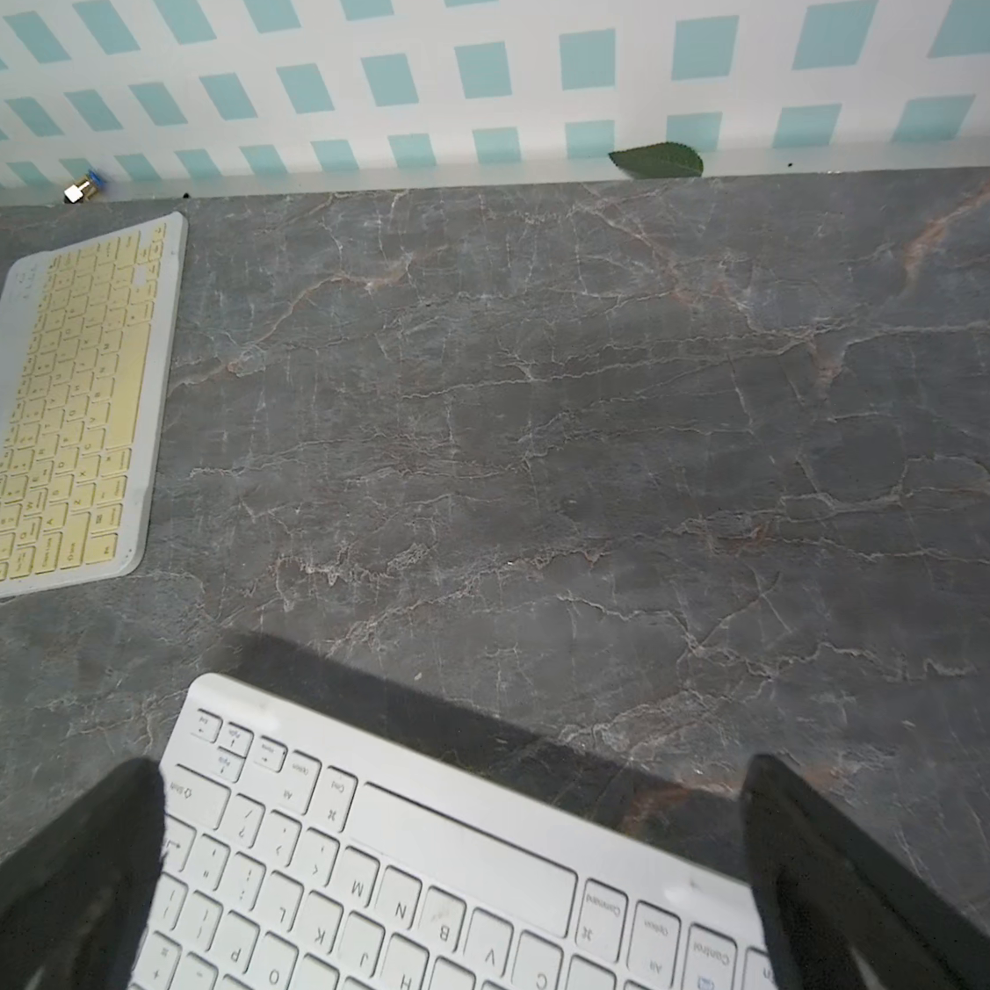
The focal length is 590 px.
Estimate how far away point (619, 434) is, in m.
0.28
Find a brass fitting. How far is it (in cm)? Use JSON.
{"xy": [75, 192], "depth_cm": 48.3}
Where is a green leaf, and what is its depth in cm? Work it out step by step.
Pixel: (653, 161)
Opposite edges: (612, 162), (702, 158)
Size in pixels = √((702 − 612)² + (162 − 158)²) = 90 px
True size ≈ 5.4 cm
Depth = focal length × true size / size in pixels = 590 × 5.4 / 90 = 35.4 cm
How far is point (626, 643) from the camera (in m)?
0.25
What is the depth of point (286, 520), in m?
0.31
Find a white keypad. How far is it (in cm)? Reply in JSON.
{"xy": [398, 888], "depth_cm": 20.7}
